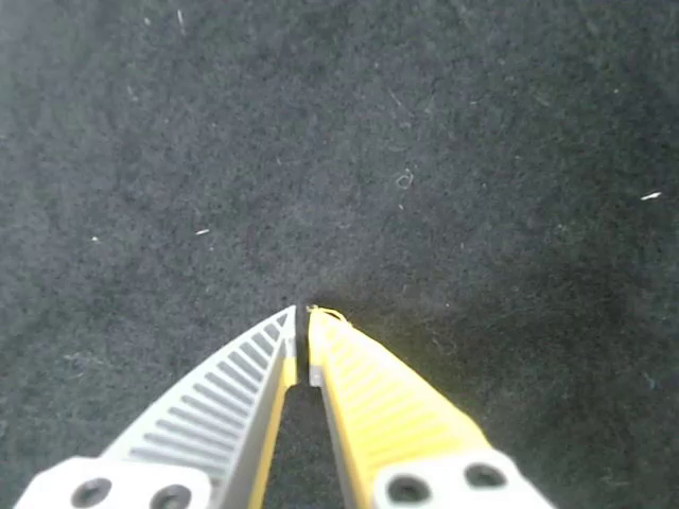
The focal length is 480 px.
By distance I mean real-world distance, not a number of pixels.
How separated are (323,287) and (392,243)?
0.86 inches

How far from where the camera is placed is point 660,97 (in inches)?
4.94

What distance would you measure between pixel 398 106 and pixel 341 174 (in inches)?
0.88

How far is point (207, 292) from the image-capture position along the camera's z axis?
129mm

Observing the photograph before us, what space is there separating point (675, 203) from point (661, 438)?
6.8 centimetres

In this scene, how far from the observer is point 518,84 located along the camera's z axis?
0.407 ft

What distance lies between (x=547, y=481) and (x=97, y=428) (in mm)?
128

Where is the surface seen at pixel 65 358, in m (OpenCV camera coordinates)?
(-0.071, 0.030, 0.130)

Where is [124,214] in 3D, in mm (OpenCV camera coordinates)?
(-53, -9, 125)

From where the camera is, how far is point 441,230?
128 mm

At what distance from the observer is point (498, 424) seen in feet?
0.447

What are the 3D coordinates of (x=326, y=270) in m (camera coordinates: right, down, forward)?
(-0.001, 0.006, 0.129)

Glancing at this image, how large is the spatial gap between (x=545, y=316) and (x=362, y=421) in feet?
0.227

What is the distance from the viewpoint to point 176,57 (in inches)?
4.74

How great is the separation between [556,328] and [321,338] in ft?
0.218

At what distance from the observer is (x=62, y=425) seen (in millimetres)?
133

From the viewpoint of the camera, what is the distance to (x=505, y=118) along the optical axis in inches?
4.92

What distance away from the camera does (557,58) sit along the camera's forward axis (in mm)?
123
